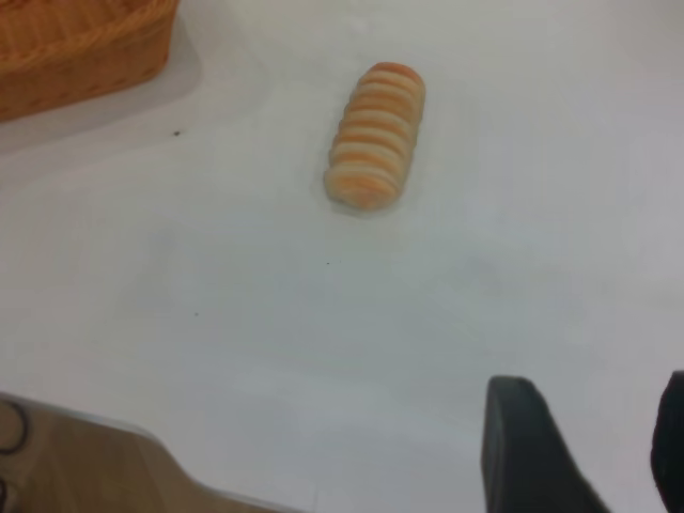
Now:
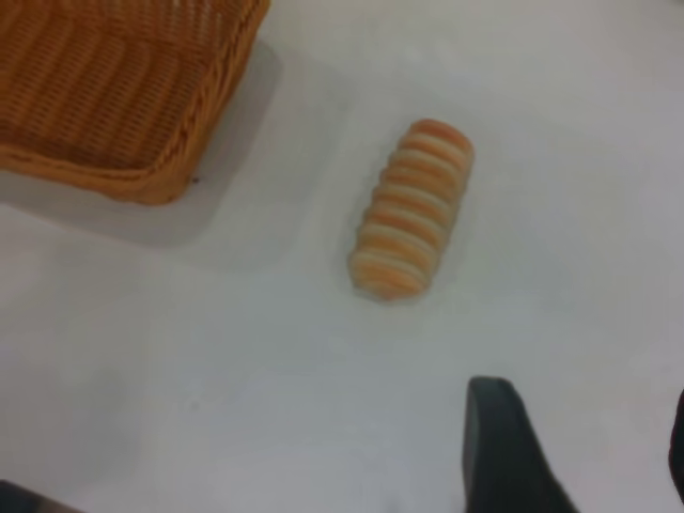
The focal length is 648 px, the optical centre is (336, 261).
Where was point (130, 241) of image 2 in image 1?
[120, 181]
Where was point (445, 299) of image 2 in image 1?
[415, 210]
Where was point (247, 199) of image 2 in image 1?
[226, 142]
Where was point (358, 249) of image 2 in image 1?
[332, 166]
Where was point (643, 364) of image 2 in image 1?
[598, 249]
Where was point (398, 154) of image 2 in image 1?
[359, 90]
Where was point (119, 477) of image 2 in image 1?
[126, 378]
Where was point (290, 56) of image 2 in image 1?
[253, 30]
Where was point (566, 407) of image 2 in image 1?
[536, 288]
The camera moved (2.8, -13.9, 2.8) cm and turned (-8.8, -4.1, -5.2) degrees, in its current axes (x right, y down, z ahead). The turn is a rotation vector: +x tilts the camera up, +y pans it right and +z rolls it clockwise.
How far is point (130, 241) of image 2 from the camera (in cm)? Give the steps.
In image 1: (120, 181)
Lens distortion: small
Corrected for the turn = (120, 181) rotated by (8.8, 4.1, 5.2) degrees = (177, 62)
Disparity in y = 62 − 241 = -179 px
Pixels from centre = 62 − 261 = -199 px
Depth = (focal length × move down − pixels from centre × move ahead) ÷ disparity = (648 × (-13.9) − (-199) × 2.8) ÷ (-179) = (-9007.2 − (-557.2)) ÷ (-179) = -8450 ÷ (-179) = 47.2 cm
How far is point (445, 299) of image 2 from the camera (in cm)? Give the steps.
In image 1: (415, 210)
Lens distortion: small
Corrected for the turn = (415, 210) rotated by (8.8, 4.1, 5.2) degrees = (474, 117)
Disparity in y = 117 − 299 = -182 px
Pixels from centre = 117 − 261 = -144 px
Depth = (focal length × move down − pixels from centre × move ahead) ÷ disparity = (648 × (-13.9) − (-144) × 2.8) ÷ (-182) = (-9007.2 − (-403.2)) ÷ (-182) = -8604 ÷ (-182) = 47.3 cm
